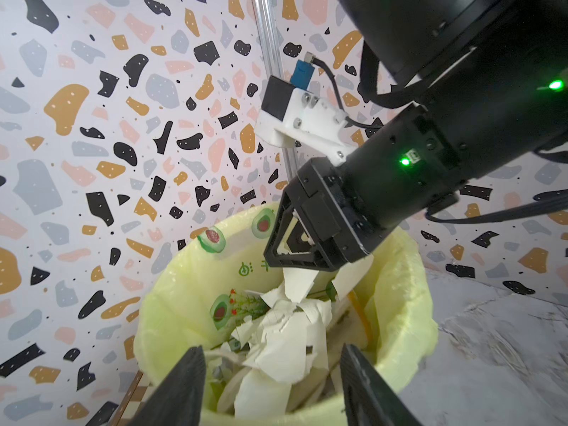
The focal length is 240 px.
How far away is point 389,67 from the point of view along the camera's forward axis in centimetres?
11.6

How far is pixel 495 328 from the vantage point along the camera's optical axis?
43.5 cm

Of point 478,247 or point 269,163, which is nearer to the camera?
point 478,247

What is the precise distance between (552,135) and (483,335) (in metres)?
0.460

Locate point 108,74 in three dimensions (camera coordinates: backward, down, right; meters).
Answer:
(-0.379, -0.208, -0.285)

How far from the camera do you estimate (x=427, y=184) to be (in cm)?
13.0

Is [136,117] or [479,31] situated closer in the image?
[479,31]

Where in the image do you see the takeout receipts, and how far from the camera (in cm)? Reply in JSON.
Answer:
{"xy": [284, 343], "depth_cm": 23.1}

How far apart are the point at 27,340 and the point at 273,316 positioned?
377 mm

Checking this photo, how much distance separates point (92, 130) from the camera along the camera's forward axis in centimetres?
37.2

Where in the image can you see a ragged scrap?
(299, 283)

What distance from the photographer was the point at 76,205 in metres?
0.363

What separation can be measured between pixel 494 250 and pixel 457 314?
0.499 feet

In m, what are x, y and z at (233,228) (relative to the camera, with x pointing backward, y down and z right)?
(-0.339, 0.021, -0.073)

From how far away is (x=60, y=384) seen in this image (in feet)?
1.192

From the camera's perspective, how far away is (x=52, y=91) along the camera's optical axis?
1.086 ft

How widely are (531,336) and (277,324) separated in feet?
1.511

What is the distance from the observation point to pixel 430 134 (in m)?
0.124

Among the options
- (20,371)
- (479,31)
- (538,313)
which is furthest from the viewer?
(538,313)
